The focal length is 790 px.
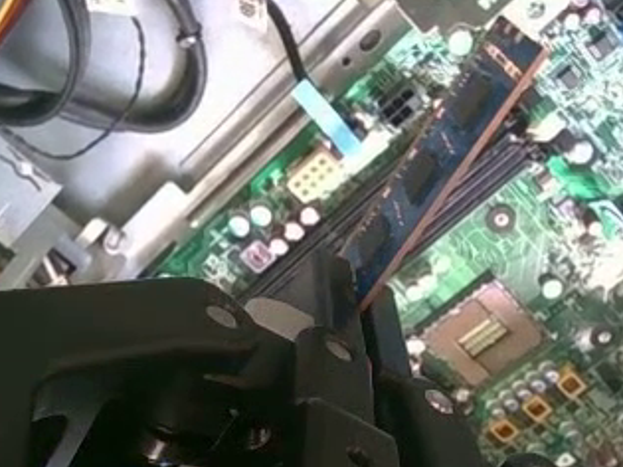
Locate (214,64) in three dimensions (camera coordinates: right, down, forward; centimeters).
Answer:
(-3.7, -6.3, 30.6)

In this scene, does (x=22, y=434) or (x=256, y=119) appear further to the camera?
(x=256, y=119)

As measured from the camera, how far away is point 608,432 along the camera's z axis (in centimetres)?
35.6

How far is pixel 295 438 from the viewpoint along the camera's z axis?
0.091 meters

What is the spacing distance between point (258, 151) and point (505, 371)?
14.4 centimetres

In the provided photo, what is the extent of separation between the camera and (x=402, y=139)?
0.300 meters

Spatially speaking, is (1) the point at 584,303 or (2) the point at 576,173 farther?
(1) the point at 584,303

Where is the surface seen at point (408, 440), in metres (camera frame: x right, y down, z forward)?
(0.014, 0.029, 0.109)

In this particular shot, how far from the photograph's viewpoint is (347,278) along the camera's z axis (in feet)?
0.487

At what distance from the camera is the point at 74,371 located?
8.8 centimetres

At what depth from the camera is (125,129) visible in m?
0.306

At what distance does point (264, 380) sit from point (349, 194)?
0.196m

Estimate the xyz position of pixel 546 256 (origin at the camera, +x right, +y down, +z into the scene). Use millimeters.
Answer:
(96, 10, 321)

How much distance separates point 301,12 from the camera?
29.8 cm

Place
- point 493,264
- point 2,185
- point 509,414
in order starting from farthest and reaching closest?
point 509,414, point 493,264, point 2,185

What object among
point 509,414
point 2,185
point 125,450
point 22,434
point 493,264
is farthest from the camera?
point 509,414

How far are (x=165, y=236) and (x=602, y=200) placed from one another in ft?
0.576

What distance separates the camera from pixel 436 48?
289 mm

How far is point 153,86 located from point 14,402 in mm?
246

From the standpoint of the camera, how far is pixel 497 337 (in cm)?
33.5

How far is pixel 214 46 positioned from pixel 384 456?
0.236 metres
